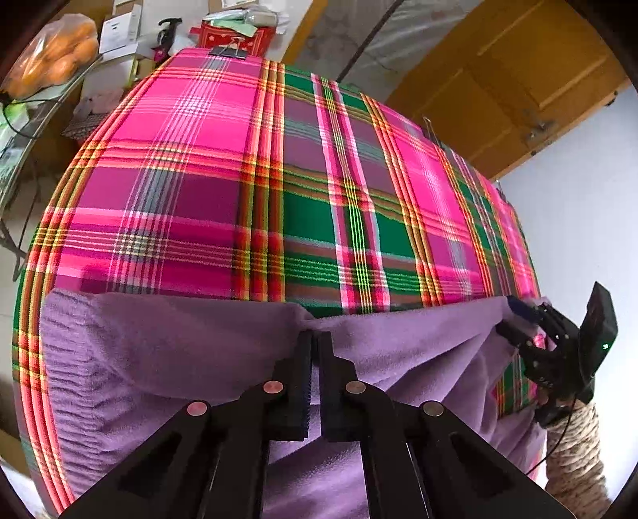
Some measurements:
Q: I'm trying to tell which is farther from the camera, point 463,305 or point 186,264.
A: Point 463,305.
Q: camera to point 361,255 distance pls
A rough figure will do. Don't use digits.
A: One hundred seventy-five millimetres.
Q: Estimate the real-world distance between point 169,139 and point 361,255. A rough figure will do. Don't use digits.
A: One hundred seventy millimetres.
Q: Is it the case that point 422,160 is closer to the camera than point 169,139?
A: No.
